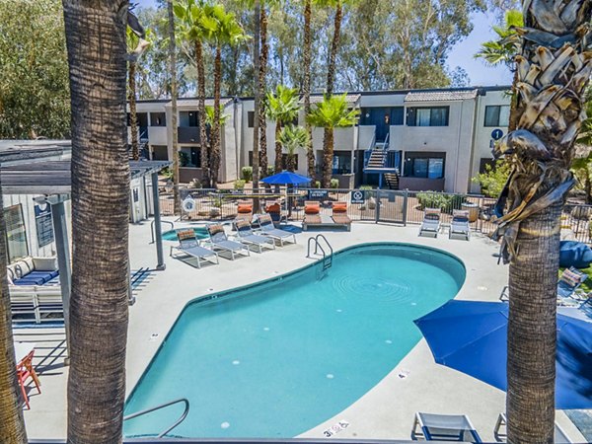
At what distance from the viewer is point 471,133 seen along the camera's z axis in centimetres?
2675

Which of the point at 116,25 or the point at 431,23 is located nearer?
the point at 116,25

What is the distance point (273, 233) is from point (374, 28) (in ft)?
113

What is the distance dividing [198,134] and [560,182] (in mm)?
30839

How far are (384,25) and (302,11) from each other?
820 cm

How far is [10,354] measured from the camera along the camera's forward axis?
3.34 meters

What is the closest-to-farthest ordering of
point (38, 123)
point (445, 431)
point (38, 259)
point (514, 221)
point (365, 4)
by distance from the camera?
point (514, 221) → point (445, 431) → point (38, 259) → point (38, 123) → point (365, 4)

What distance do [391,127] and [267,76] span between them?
81.5ft

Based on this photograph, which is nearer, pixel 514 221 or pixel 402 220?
pixel 514 221

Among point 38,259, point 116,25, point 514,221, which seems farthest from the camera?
point 38,259

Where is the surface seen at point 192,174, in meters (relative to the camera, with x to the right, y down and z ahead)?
(-7.76, -3.60, 32.81)

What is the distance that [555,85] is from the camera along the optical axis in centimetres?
303

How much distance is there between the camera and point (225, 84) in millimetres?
49656

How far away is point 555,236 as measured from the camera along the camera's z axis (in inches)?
130

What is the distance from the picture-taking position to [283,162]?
103 ft

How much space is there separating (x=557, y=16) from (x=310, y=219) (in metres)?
16.5

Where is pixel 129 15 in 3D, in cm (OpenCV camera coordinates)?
(-103, -128, 271)

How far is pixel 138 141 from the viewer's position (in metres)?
31.3

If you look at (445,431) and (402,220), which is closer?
(445,431)

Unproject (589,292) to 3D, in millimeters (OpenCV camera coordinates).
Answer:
(7736, 1859, 11484)

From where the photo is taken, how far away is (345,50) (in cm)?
4669

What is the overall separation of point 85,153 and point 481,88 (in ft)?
92.4

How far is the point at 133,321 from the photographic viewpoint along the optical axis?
1022 cm
